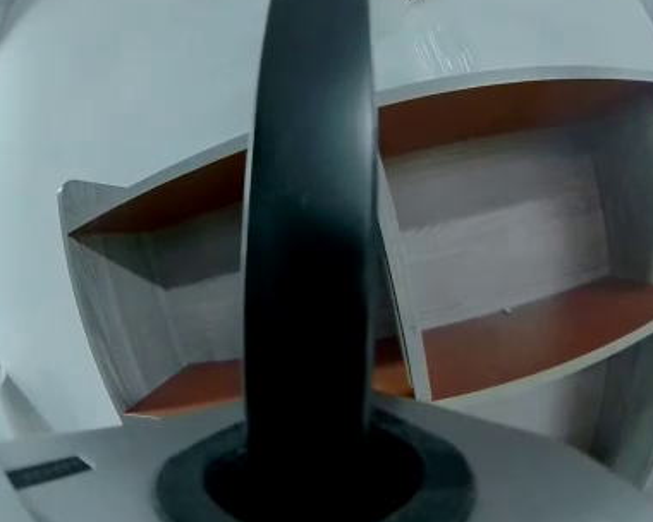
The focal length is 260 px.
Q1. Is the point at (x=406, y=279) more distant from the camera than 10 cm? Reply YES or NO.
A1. YES

